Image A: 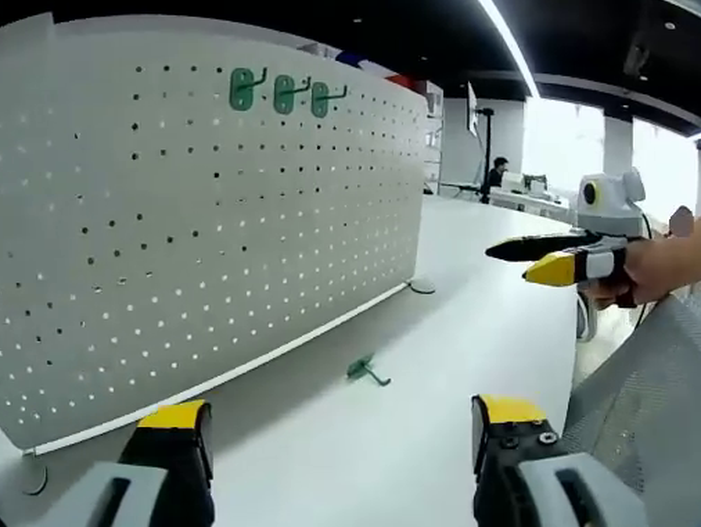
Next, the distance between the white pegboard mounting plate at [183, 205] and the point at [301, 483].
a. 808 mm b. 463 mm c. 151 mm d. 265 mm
d. 265 mm
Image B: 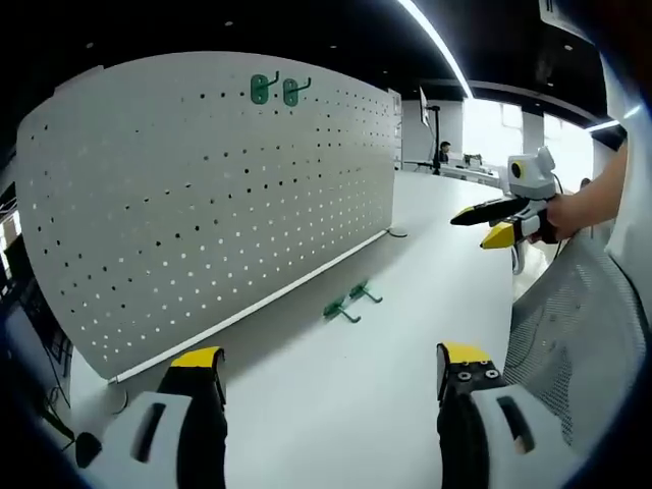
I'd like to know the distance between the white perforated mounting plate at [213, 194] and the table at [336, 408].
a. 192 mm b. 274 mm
b. 274 mm
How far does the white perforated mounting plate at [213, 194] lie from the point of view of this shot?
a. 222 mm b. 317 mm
a. 222 mm
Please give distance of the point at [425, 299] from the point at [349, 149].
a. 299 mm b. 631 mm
a. 299 mm
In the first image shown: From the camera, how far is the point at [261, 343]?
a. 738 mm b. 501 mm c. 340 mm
c. 340 mm
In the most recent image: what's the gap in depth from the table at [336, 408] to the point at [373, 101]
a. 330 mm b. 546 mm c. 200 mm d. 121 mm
c. 200 mm
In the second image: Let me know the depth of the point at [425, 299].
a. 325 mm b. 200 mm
a. 325 mm
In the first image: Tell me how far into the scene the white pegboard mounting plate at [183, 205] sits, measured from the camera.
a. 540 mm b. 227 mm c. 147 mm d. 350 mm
b. 227 mm
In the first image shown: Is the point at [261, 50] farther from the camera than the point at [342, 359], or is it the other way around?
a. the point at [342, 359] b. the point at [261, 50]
a. the point at [342, 359]
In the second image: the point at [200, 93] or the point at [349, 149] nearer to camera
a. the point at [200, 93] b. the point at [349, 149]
a. the point at [200, 93]
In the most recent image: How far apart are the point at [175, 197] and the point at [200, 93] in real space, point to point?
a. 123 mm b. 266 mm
a. 123 mm
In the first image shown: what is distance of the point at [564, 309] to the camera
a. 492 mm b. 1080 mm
a. 492 mm
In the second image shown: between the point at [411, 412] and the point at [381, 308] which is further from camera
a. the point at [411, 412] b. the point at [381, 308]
b. the point at [381, 308]
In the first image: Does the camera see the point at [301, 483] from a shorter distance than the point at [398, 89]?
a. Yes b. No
a. Yes
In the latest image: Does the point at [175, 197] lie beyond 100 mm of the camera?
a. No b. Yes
b. Yes
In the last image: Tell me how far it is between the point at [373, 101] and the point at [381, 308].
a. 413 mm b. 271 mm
a. 413 mm
